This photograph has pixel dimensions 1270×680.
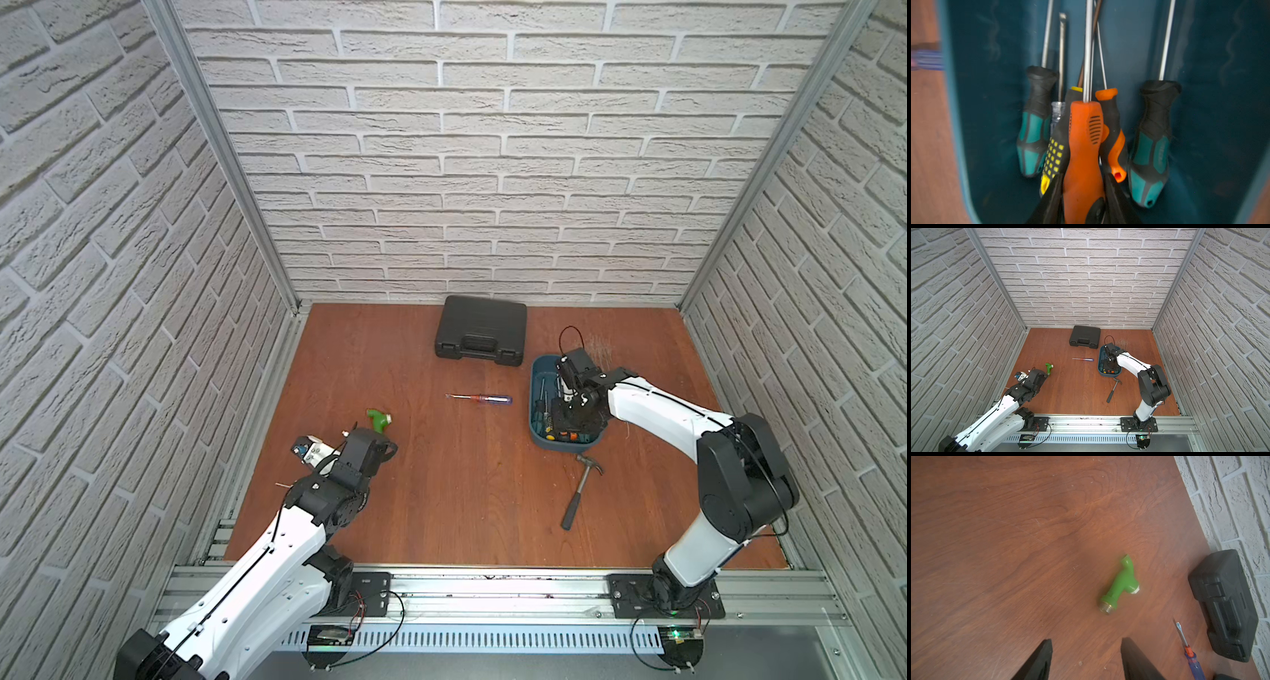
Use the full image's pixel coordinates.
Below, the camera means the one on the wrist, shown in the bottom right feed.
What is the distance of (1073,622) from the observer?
18.3 centimetres

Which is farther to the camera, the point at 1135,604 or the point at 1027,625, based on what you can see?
the point at 1135,604

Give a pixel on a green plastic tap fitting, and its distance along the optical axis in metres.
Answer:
(1119,583), 0.207 metres

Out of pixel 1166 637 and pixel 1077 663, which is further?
pixel 1166 637

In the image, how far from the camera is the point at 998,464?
0.528 feet

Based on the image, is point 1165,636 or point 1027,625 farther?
point 1165,636

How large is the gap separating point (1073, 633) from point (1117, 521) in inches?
8.02

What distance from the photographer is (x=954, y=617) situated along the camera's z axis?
12.6cm

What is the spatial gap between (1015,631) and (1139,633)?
0.690 feet

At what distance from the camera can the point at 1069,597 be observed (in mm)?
183

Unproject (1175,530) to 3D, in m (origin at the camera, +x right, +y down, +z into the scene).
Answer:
(0.240, -0.103, 0.347)

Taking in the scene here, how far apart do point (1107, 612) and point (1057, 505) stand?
16.9 cm

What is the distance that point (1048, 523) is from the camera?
0.182 metres

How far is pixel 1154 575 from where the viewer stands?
28.3 centimetres

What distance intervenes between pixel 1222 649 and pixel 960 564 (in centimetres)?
57.3

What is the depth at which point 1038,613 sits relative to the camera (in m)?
0.162

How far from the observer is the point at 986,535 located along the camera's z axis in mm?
147

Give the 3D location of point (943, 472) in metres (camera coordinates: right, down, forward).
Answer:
(-0.156, -0.099, 0.135)
